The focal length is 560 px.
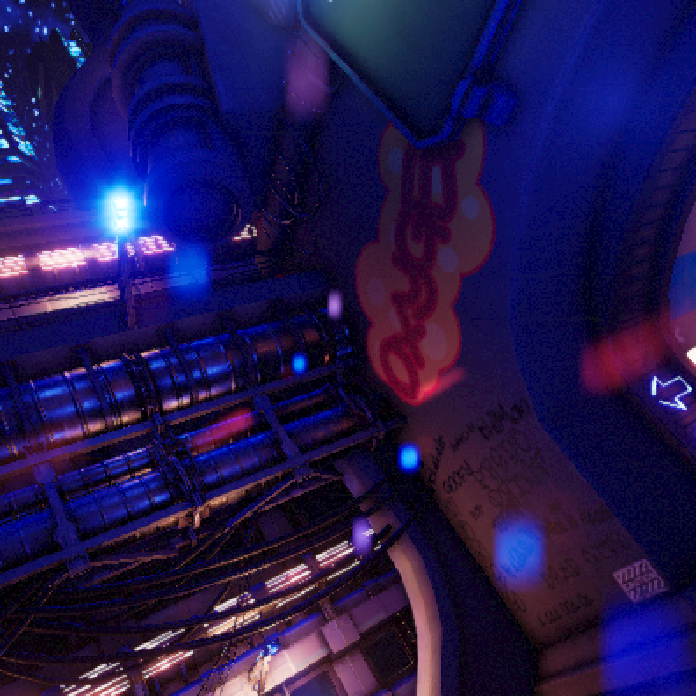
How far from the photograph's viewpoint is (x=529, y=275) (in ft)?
37.1

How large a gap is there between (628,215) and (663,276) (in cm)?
268

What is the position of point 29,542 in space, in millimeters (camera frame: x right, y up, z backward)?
(-6171, -3790, -10526)

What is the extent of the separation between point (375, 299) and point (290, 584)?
7.95 metres

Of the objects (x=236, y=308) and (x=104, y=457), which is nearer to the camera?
(x=104, y=457)

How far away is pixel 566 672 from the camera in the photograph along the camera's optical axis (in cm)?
1137

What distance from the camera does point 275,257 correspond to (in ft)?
60.0

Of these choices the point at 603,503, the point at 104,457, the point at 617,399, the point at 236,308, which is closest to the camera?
the point at 603,503

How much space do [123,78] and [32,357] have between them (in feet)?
29.8

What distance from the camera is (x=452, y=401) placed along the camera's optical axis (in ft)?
43.3

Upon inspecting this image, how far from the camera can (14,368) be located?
39.6 ft

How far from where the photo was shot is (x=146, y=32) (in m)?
16.2

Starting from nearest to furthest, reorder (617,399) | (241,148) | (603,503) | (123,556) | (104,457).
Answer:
(603,503) < (123,556) < (617,399) < (104,457) < (241,148)

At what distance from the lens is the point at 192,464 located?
1242 cm

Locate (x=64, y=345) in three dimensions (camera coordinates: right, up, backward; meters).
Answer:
(-6.25, 0.00, -12.43)

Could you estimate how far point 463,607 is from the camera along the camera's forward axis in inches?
508

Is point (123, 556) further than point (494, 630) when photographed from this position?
No

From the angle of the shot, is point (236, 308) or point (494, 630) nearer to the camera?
point (494, 630)

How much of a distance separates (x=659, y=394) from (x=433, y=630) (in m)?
7.44

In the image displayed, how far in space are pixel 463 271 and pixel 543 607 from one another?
7726mm

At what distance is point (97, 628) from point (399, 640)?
8.81 metres

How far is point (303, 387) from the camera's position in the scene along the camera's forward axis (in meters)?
19.9

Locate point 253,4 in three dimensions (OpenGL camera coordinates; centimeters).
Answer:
(-295, 1064, -1886)
